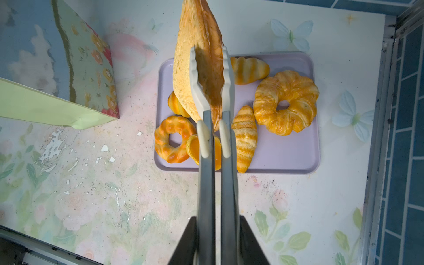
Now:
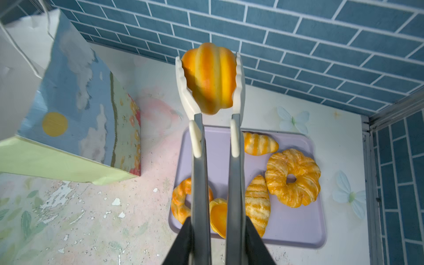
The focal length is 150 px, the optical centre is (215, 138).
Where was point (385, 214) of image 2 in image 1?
[395, 135]
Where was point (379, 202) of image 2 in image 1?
[390, 124]
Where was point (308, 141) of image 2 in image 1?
[308, 59]
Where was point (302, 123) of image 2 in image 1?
[302, 38]
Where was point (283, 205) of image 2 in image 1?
[272, 134]
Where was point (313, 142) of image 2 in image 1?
[313, 60]
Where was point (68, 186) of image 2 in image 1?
[58, 139]
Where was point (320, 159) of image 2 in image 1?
[321, 80]
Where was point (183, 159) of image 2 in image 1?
[162, 99]
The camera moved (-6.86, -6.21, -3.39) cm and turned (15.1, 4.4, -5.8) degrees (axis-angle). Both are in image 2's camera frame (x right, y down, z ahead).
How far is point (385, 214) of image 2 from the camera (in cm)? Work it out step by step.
In image 1: (395, 135)
Lens distortion: small, but non-square pixels can throw off triangulation
Depth ≈ 40.8 cm
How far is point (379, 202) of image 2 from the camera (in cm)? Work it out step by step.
In image 1: (390, 124)
Lens distortion: small, but non-square pixels can throw off triangulation
Depth ≈ 43.0 cm
